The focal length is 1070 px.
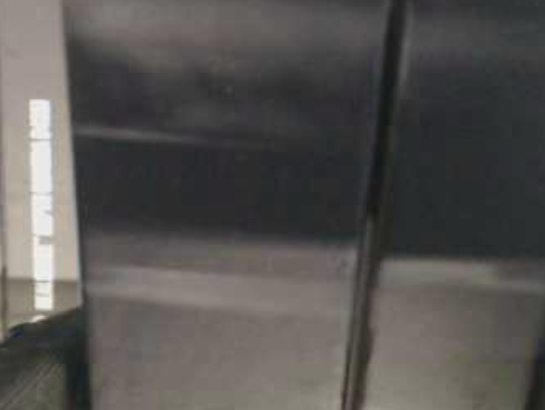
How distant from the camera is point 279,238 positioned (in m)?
0.110

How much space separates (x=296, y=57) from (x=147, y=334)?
36 mm

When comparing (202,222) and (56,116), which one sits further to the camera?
(56,116)

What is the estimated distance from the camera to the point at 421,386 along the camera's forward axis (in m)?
0.121

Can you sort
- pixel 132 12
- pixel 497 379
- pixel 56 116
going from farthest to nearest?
pixel 56 116 → pixel 497 379 → pixel 132 12

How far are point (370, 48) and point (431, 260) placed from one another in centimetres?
2.5

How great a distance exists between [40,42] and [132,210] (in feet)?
0.616

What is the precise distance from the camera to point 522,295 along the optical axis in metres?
0.115

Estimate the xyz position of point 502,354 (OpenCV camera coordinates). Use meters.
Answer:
(0.026, 0.017, 0.119)

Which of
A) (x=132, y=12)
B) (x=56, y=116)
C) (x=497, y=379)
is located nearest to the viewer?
(x=132, y=12)

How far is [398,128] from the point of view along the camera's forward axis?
4.10 inches

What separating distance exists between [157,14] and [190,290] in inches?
1.20

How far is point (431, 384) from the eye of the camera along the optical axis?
12.1cm

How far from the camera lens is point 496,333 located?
0.385 feet

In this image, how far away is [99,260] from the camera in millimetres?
111

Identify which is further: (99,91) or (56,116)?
(56,116)

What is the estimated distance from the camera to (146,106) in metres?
0.102

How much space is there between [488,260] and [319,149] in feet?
0.074

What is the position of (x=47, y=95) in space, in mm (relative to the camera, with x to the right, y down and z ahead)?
(-60, -29, 289)

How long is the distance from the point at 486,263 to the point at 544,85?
0.068 ft

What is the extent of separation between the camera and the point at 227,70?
0.328 feet

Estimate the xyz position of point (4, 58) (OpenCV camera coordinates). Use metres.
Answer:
(-0.070, -0.038, 0.286)

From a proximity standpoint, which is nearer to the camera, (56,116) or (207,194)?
(207,194)
